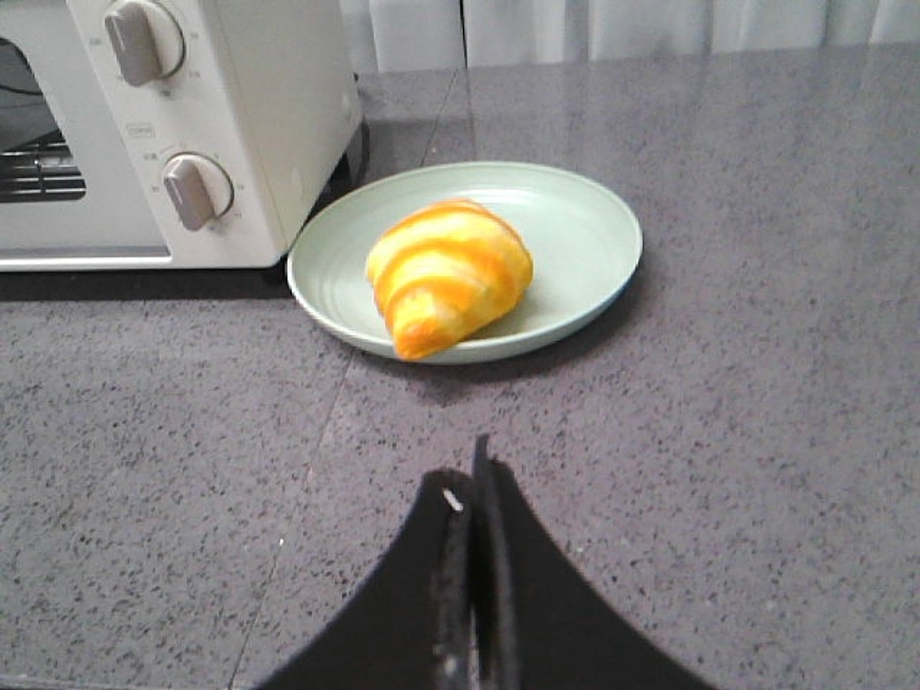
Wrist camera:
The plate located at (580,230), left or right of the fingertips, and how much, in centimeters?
Right: 6.9 cm.
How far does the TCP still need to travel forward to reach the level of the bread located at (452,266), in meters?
0.211 m.
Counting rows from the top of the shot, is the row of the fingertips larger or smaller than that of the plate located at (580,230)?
Larger.
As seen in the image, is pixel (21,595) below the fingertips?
Yes.
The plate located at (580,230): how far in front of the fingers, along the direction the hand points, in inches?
12.6 in.
